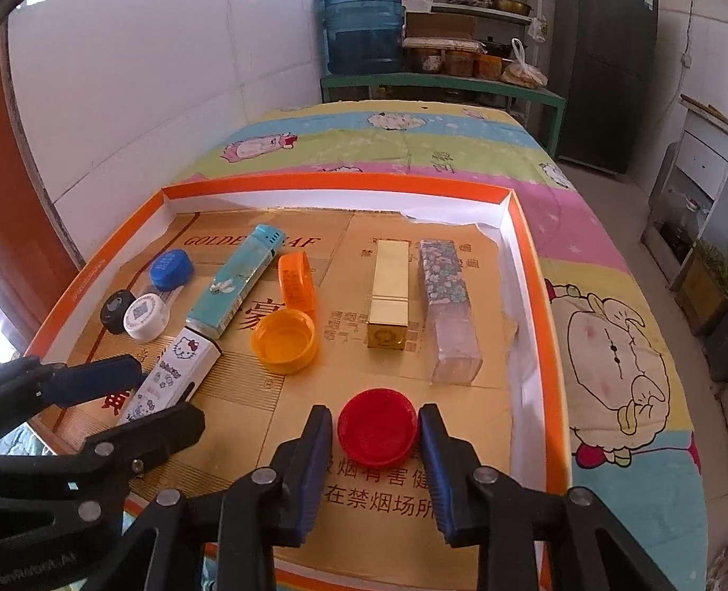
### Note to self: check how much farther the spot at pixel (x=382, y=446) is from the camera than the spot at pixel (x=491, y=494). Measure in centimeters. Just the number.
4.5

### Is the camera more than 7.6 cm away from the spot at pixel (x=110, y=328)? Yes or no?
Yes

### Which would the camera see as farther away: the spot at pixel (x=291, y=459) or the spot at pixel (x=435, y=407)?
spot at pixel (x=435, y=407)

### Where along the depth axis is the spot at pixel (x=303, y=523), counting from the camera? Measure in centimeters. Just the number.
6.4

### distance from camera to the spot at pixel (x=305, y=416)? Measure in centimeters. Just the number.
12.9

